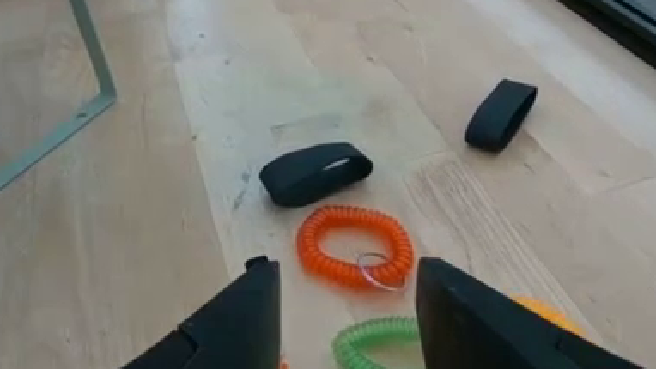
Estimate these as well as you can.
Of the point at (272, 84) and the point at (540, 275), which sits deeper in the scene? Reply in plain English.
The point at (272, 84) lies farther out.

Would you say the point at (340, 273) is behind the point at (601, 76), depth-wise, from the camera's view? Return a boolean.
false

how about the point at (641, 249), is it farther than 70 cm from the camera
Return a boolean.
false

